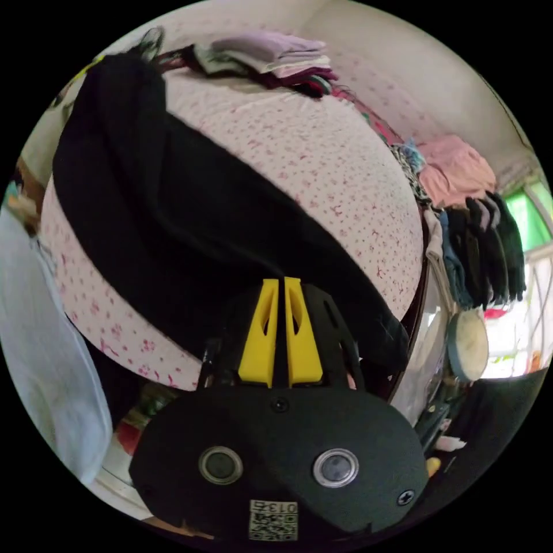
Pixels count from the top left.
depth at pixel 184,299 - 7.3in
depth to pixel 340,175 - 13.6in
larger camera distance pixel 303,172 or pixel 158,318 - pixel 303,172
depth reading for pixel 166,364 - 6.7in
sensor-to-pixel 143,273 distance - 6.8in
